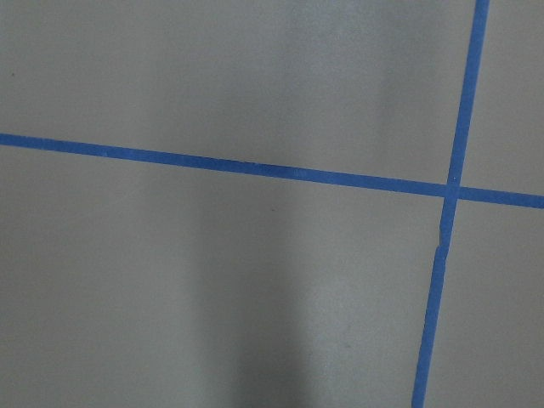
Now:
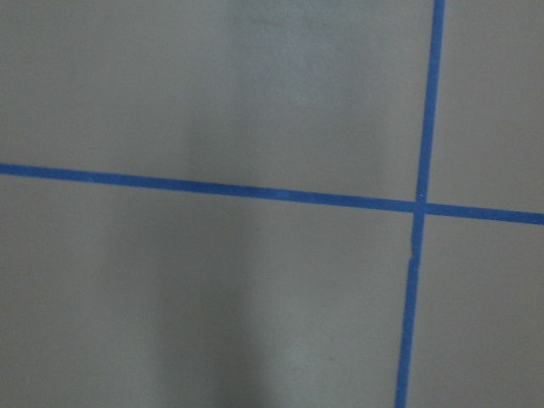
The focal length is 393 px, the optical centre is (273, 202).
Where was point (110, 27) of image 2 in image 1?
[163, 42]
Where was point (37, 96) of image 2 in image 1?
[93, 116]
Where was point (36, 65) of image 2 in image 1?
[91, 83]
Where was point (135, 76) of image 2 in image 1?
[189, 93]
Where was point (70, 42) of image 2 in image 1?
[123, 60]
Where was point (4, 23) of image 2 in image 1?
[59, 42]
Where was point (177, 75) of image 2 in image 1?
[231, 90]
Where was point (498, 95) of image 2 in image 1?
out of view
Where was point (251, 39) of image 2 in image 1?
[309, 49]
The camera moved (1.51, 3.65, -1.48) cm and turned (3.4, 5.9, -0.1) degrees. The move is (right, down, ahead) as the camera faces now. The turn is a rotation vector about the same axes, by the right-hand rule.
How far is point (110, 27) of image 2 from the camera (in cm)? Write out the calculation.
In image 1: (163, 42)
Lens distortion: small
Without the rotation = (163, 42) rotated by (-3.4, -5.9, 0.1) degrees = (121, 63)
Parallax in y = 63 - 27 = 36 px
Pixels from centre = 63 - 202 = -139 px
Depth = (focal length * move down - pixels from centre * move ahead) / parallax = (393 * 3.65 - (-139) * (-1.48)) / 36 = (1434.45 - 205.72) / 36 = 1228.73 / 36 = 34.1 cm
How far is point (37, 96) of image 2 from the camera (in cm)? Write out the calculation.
In image 1: (93, 116)
Lens distortion: small
Without the rotation = (93, 116) rotated by (-3.4, -5.9, 0.1) degrees = (44, 136)
Parallax in y = 136 - 96 = 40 px
Pixels from centre = 136 - 202 = -66 px
Depth = (focal length * move down - pixels from centre * move ahead) / parallax = (393 * 3.65 - (-66) * (-1.48)) / 40 = (1434.45 - 97.68) / 40 = 1336.77 / 40 = 33.4 cm
